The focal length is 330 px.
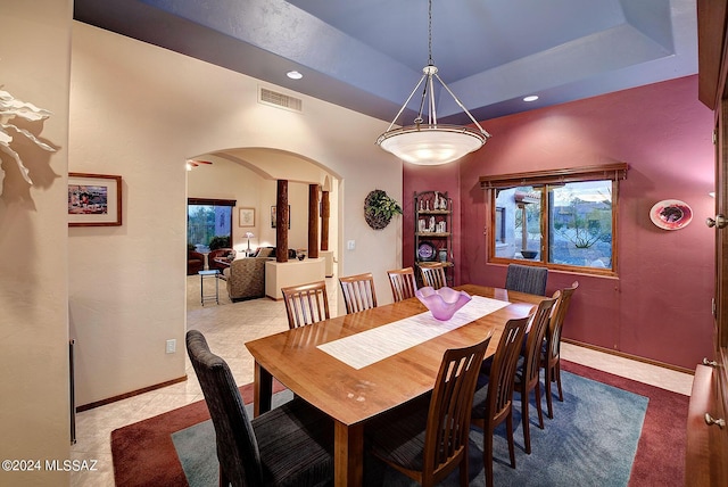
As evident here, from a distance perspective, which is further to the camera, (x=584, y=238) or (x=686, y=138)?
(x=584, y=238)

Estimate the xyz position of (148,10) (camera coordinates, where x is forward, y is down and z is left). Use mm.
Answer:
(2289, -1620, 1502)

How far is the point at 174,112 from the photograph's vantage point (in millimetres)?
2842

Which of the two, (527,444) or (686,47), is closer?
(527,444)

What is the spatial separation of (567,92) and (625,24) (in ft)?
2.37

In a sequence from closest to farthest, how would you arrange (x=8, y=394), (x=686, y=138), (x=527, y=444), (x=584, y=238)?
(x=8, y=394)
(x=527, y=444)
(x=686, y=138)
(x=584, y=238)

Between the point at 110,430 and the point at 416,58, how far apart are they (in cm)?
436

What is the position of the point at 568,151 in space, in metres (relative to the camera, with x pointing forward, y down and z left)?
(3.91, -1.09, -2.43)

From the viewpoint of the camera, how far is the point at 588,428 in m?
2.36

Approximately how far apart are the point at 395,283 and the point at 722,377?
7.88 feet

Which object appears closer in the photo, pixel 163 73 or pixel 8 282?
pixel 8 282

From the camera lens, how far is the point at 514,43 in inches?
132

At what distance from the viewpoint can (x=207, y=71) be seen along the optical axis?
118 inches

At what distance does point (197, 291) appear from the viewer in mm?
6832

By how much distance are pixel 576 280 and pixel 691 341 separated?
43.3 inches

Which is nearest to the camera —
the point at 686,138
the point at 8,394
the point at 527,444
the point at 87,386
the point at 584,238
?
the point at 8,394

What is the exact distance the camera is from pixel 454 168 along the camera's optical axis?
16.3 ft

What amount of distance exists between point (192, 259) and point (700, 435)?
9967 mm

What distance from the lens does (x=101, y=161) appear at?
8.28 ft

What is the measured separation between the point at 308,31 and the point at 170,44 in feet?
3.84

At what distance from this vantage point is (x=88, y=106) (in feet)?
8.04

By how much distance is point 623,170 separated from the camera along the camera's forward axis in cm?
352

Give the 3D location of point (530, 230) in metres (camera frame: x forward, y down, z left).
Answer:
(4.43, -0.18, -2.25)
